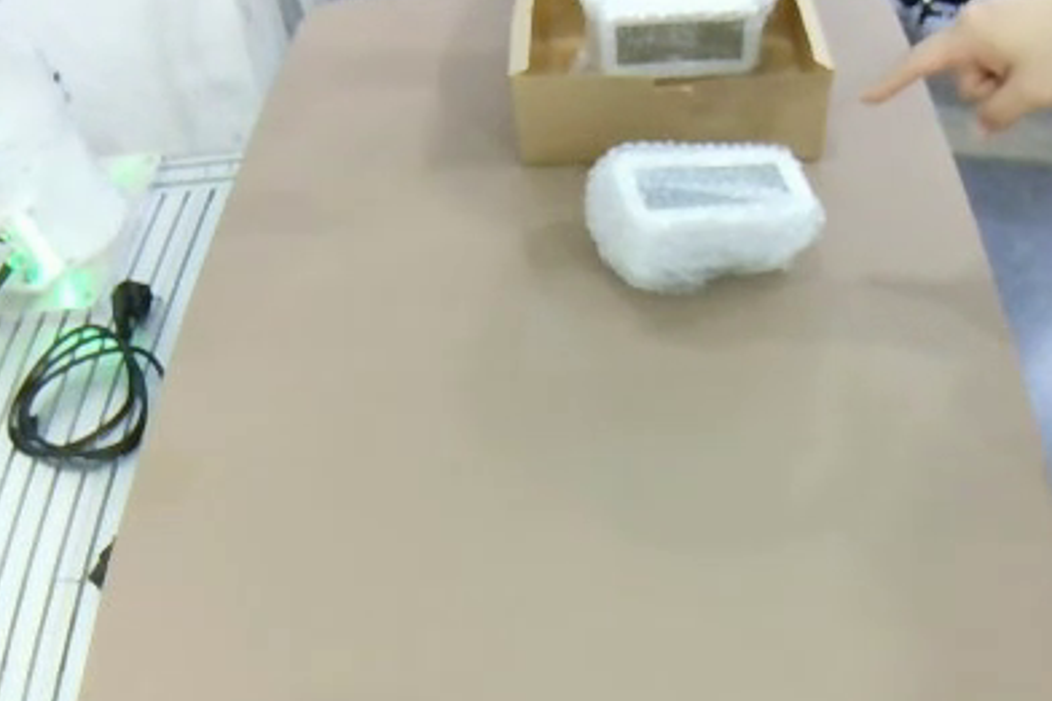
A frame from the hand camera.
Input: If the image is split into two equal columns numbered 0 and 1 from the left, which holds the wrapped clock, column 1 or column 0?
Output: column 1
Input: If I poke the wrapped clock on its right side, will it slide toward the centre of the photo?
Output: yes
